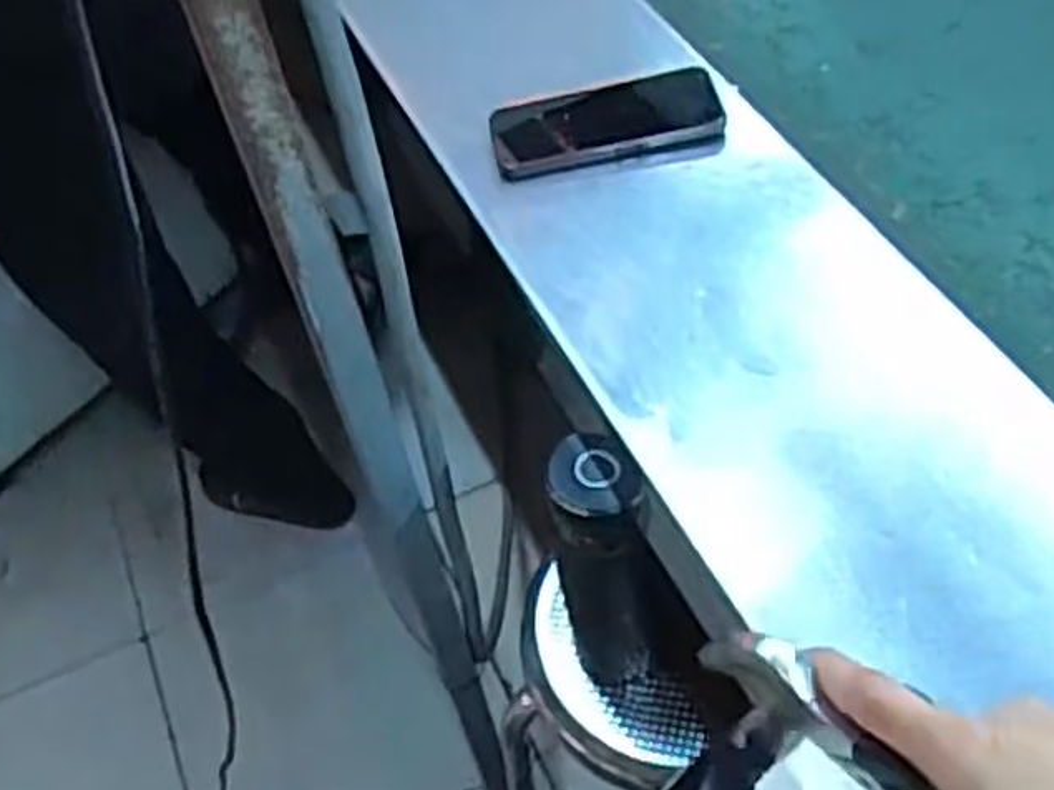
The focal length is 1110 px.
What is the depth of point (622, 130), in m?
0.830
